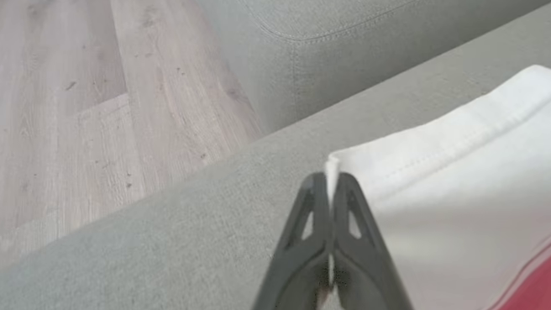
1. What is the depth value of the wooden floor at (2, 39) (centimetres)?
154.8 centimetres
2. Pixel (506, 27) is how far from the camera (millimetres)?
372 millimetres
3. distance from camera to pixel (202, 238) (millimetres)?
292 millimetres
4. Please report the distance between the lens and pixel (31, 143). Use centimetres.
107.9 centimetres
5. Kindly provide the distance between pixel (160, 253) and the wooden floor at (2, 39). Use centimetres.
160.6 centimetres
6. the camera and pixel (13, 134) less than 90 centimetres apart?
no
